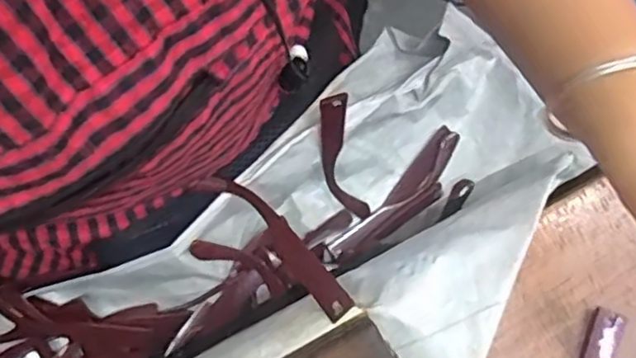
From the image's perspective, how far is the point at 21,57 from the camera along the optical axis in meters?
0.217

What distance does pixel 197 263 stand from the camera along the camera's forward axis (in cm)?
47.6

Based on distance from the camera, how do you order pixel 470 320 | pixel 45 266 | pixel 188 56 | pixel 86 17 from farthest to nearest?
pixel 45 266, pixel 470 320, pixel 188 56, pixel 86 17

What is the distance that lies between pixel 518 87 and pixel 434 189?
119mm

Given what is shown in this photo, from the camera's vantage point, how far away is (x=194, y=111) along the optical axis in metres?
0.297

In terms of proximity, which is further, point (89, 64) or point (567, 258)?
point (567, 258)

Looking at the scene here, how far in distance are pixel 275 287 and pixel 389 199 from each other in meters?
0.134

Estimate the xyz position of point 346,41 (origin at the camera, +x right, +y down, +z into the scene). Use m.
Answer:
(0.025, -0.120, 0.564)

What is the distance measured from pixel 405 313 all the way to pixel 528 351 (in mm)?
82

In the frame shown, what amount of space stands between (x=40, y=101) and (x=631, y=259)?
1.187 feet

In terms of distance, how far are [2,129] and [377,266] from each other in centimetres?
25.9

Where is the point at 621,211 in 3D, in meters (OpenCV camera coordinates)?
(0.198, 0.021, 0.421)

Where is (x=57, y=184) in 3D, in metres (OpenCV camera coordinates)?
(-0.108, 0.002, 0.268)

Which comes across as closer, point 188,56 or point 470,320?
point 188,56

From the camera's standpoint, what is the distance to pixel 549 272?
1.349 ft

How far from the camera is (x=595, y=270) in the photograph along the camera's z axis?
1.362 feet

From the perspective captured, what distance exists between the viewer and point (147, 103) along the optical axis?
268 mm

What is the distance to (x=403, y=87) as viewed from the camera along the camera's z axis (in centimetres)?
49.0

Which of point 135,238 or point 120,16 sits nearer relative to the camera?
point 120,16

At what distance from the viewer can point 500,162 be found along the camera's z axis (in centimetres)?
57.7

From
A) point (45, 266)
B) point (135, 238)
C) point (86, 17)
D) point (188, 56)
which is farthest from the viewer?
point (45, 266)

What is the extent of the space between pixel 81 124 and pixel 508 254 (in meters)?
0.265

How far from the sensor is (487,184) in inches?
22.55
